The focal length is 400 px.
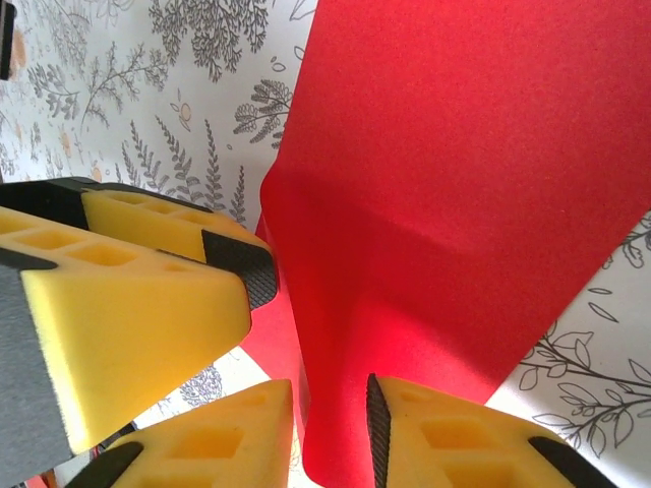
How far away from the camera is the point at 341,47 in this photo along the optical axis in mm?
109

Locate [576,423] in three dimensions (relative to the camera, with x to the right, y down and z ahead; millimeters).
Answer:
(55, 40, 88)

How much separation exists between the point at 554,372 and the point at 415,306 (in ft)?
0.12

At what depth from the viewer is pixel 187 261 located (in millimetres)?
89

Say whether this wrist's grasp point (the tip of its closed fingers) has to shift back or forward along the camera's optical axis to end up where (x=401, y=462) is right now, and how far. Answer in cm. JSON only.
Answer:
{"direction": "back", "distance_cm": 2.9}

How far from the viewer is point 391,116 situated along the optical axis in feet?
0.34

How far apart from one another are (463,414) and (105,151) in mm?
247

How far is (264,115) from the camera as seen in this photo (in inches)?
5.34

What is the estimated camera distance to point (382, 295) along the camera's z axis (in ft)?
0.39

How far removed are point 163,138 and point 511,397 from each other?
0.18 metres

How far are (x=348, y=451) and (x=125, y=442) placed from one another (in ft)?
0.31

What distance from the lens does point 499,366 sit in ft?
0.32

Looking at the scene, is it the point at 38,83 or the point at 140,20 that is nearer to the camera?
the point at 140,20

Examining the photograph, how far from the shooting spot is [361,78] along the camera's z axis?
0.11 m

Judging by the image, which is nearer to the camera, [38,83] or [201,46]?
[201,46]

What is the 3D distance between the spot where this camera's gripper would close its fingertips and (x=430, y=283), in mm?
38

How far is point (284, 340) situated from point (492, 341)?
0.08m

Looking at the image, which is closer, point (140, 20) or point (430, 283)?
point (430, 283)

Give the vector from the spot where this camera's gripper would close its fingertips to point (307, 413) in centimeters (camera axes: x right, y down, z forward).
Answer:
(-0.9, 2.9, 5.7)

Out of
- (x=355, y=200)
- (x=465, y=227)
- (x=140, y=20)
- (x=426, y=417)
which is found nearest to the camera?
(x=426, y=417)

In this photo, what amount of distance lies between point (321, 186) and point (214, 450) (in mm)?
79

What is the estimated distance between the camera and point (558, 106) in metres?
0.08

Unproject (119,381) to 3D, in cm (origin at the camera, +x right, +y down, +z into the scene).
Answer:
(-3.8, 2.5, 7.2)

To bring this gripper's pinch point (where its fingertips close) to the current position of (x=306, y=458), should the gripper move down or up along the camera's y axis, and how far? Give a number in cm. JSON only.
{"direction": "down", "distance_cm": 4.6}

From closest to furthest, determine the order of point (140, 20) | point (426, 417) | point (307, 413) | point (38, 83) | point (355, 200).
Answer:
point (426, 417), point (355, 200), point (307, 413), point (140, 20), point (38, 83)

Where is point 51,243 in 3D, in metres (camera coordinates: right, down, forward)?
(-0.059, 0.000, 0.083)

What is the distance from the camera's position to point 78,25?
0.747 feet
